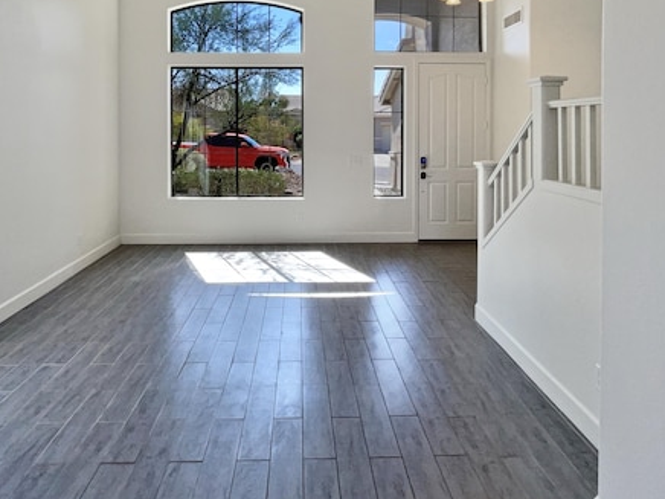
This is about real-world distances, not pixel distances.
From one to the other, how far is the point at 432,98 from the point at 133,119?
379 cm

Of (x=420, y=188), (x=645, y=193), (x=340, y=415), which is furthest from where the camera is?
(x=420, y=188)

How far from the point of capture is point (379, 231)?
27.8 feet

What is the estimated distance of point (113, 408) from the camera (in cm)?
319

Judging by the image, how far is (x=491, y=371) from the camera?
377 centimetres

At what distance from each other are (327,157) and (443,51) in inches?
80.1

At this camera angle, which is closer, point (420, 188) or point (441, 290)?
point (441, 290)

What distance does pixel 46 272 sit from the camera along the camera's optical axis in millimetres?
5583

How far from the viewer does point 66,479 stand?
97.8 inches

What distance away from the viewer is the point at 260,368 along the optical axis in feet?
12.4

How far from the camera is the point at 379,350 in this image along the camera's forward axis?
13.5ft

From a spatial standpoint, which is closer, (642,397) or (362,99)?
(642,397)

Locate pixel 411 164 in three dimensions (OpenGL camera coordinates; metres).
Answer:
(1.01, 1.11, -8.49)

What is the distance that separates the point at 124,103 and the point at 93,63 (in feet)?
3.68

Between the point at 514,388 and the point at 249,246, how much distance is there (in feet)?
16.9

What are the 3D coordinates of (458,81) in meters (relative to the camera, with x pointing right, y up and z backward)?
(1.61, 2.15, -8.41)

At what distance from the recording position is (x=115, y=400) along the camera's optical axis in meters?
3.29

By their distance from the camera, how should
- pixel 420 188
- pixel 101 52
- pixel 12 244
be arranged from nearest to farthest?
pixel 12 244
pixel 101 52
pixel 420 188

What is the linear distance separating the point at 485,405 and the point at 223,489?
1428mm

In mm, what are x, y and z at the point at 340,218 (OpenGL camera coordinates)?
(104, 396, -8456)

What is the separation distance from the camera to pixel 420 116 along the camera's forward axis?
843 centimetres

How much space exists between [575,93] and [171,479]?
243 inches
